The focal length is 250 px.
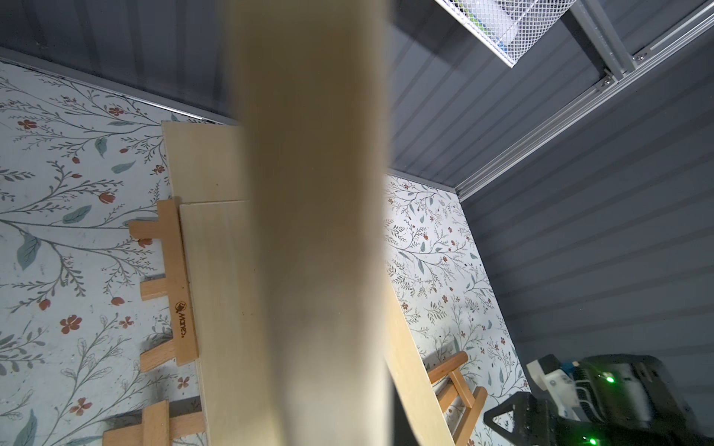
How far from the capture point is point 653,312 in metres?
0.486

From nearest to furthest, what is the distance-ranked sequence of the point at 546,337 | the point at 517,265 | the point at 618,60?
the point at 618,60 → the point at 546,337 → the point at 517,265

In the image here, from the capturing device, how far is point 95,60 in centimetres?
39.6

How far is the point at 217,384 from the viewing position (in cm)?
27.1

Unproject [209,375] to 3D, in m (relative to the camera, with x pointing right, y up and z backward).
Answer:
(-0.160, -0.156, -0.272)

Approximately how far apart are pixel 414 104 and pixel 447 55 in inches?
4.21

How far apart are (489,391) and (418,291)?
9.43 inches

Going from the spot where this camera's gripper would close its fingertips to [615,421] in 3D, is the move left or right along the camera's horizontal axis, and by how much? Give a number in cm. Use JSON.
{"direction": "right", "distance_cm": 28.7}

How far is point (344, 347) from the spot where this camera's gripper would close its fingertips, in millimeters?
8

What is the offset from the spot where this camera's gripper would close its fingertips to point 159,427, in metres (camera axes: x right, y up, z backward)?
(-0.194, -0.137, -0.149)

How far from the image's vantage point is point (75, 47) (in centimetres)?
37.8

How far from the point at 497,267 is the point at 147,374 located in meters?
0.814

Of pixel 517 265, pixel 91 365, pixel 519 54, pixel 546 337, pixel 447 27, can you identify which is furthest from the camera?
pixel 517 265

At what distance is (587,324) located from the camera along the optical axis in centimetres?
56.8

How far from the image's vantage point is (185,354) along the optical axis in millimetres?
269

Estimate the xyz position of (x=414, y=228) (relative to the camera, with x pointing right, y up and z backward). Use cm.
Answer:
(14.7, -1.4, -63.5)

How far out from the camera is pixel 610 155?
0.566 meters

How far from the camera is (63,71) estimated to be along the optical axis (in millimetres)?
371

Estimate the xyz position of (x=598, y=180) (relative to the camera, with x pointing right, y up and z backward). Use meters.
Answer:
(0.560, 0.092, -0.578)

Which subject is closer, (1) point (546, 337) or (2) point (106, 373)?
(2) point (106, 373)

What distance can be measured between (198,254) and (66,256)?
0.143 m

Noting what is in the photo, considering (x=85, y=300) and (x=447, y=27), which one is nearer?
(x=85, y=300)

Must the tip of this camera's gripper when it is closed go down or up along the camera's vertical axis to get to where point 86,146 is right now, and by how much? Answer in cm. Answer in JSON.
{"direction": "up", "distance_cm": 14.8}

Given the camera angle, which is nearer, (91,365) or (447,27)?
(91,365)

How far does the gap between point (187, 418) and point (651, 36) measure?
970mm

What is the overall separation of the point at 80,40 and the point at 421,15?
1.722ft

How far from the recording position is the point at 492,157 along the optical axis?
763mm
